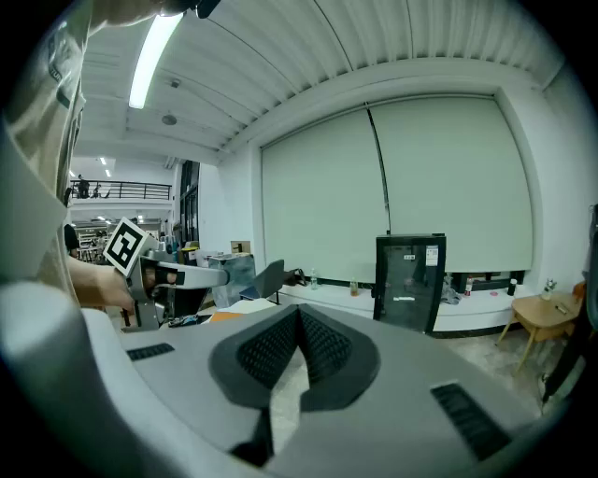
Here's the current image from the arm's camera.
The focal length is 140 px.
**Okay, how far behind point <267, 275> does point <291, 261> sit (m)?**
~0.58 metres.

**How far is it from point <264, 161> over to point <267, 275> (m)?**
~1.78 metres.

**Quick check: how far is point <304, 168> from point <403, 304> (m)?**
~1.75 metres.

